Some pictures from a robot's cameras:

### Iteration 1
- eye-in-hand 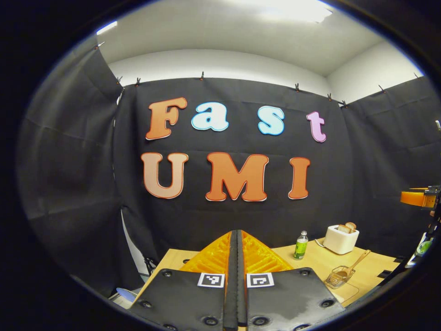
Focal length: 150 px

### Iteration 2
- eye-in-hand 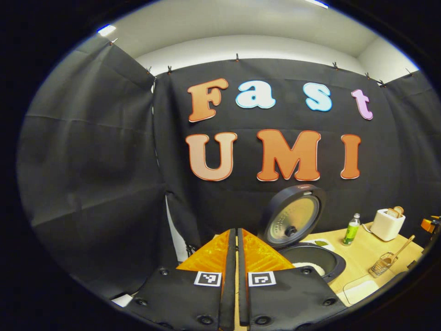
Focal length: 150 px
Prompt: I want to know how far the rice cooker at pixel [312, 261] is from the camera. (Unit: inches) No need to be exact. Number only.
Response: 12

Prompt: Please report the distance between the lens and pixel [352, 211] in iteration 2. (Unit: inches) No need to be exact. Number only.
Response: 25

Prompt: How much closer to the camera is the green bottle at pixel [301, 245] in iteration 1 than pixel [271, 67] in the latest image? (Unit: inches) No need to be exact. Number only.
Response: 6

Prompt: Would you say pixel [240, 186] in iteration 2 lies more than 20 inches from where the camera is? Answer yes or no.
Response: yes

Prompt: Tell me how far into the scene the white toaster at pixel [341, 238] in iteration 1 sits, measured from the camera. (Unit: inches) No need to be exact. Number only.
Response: 20

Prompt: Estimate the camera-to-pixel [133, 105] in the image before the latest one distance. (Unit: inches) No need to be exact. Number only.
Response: 35

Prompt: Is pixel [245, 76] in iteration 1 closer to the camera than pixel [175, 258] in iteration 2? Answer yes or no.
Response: no

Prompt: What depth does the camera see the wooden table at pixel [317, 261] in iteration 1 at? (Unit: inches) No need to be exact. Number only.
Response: 19

